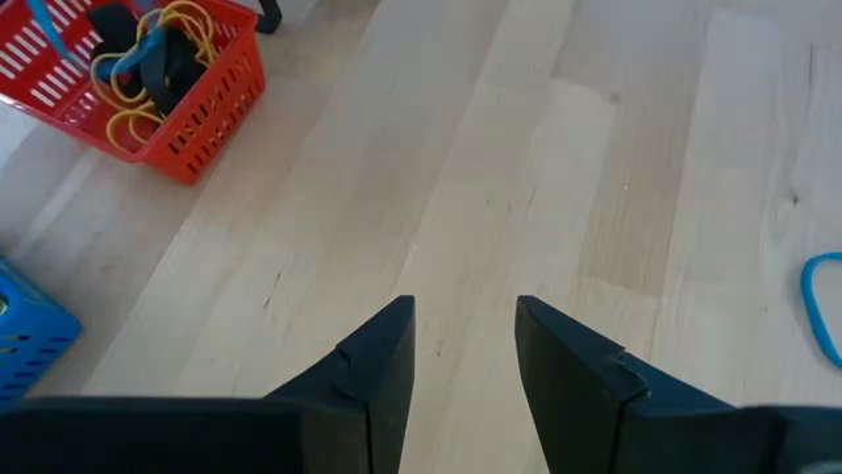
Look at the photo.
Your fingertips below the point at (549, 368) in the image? No
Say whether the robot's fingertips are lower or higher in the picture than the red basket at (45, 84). Lower
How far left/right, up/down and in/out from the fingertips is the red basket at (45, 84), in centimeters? Left: 26.8 cm, up: 5.7 cm, forward: 20.7 cm
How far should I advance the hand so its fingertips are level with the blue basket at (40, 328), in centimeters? 8.7 cm
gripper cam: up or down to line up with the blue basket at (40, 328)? Down
